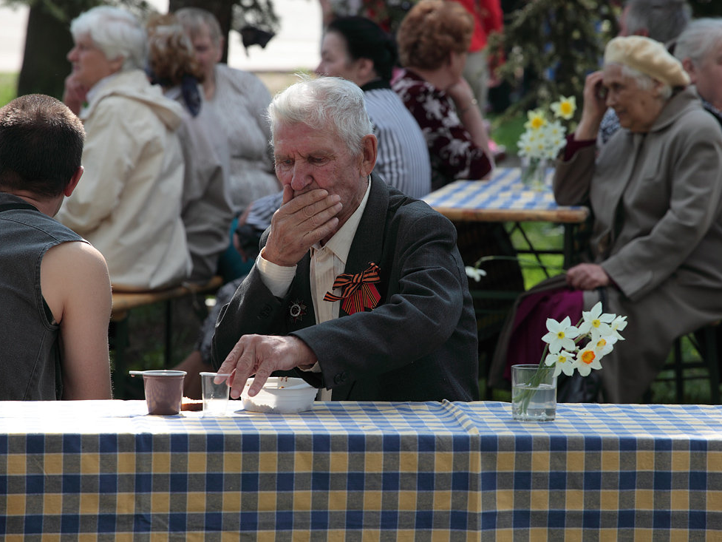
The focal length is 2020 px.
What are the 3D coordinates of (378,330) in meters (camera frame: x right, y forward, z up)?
(0.04, 4.52, -0.13)

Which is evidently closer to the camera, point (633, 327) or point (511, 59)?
point (633, 327)

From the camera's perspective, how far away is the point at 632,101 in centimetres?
898

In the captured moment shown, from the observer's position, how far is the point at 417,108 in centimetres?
1114

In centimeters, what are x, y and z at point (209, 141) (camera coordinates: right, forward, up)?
(-80, 1063, 68)

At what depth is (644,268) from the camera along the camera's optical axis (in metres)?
8.64

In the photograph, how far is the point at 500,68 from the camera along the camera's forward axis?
1425 centimetres

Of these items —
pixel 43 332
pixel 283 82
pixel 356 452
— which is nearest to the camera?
pixel 356 452

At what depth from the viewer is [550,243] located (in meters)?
18.4

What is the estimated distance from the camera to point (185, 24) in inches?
456

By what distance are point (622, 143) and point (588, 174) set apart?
9.0 inches

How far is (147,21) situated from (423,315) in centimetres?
704

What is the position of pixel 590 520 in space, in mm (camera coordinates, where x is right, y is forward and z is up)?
(443, 3885, -480)

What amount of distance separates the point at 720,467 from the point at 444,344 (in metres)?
1.28

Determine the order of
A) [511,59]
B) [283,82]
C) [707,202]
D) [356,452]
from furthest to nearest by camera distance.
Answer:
[283,82]
[511,59]
[707,202]
[356,452]

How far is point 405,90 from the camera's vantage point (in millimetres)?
11288

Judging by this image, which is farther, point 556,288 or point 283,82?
point 283,82

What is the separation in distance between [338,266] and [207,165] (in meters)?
5.29

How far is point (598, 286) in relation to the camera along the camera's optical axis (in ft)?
28.5

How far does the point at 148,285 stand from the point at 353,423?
552 cm

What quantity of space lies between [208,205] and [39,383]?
19.3ft

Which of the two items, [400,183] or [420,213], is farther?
[400,183]

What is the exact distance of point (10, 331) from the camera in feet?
15.5
